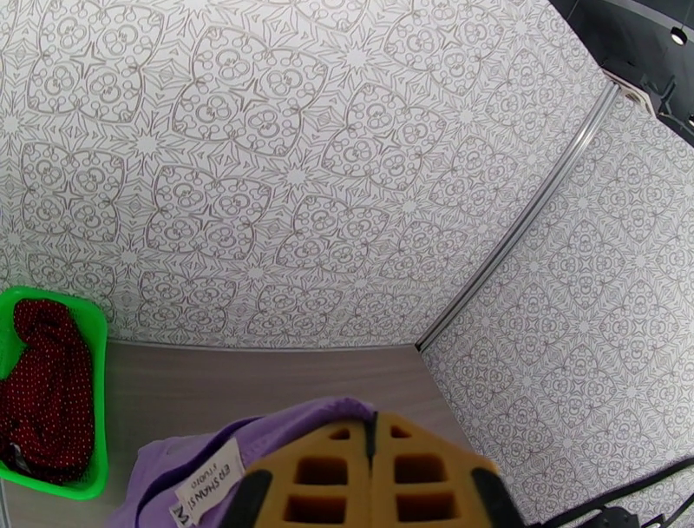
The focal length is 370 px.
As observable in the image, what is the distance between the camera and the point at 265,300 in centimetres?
71.3

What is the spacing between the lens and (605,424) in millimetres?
650

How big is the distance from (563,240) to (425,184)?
0.417 metres

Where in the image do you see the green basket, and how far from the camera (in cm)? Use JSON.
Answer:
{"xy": [97, 390], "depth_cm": 42.9}

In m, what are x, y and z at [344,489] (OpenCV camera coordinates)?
(-0.002, 0.042, 0.056)

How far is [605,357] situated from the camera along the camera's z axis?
2.254 feet

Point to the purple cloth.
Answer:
[192, 452]

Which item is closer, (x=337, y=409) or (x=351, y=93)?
(x=337, y=409)

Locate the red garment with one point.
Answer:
[47, 381]

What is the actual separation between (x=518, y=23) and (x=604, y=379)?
79.6cm

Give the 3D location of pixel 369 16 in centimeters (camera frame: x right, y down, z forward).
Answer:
(1.5, -33.2, 42.2)

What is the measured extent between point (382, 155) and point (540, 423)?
77.5cm

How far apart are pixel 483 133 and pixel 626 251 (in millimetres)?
449

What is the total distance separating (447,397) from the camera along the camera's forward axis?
102.0 centimetres

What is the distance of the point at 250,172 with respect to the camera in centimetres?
52.0

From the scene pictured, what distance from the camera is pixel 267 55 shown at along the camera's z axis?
1.347 feet

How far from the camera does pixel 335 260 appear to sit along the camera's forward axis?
72.1cm

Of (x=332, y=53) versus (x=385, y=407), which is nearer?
(x=332, y=53)

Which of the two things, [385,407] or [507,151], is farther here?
[385,407]

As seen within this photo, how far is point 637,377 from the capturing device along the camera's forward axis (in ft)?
2.012
